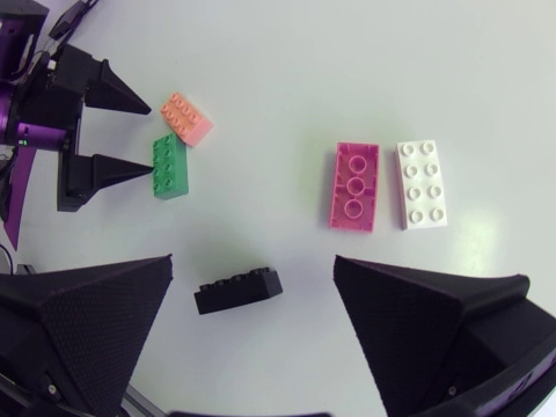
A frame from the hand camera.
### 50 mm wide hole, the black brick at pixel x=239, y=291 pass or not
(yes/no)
yes

